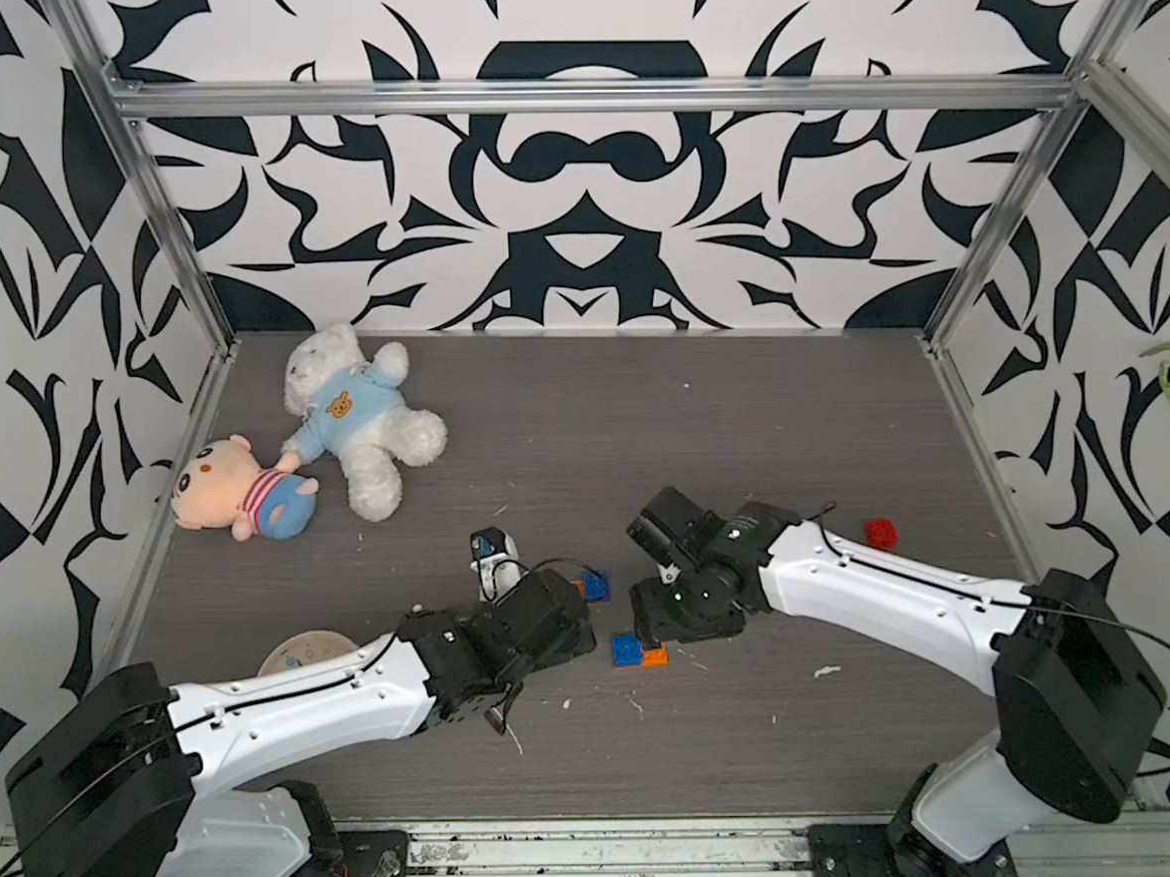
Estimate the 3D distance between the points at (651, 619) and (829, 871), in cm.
30.1
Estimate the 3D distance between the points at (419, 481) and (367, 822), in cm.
39.8
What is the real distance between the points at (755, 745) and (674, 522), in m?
0.329
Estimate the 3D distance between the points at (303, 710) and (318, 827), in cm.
23.9
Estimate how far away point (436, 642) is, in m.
0.595
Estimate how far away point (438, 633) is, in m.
0.597
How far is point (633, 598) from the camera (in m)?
0.792
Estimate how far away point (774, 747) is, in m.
0.843
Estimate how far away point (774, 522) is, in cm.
62.4
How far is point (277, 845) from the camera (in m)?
0.596
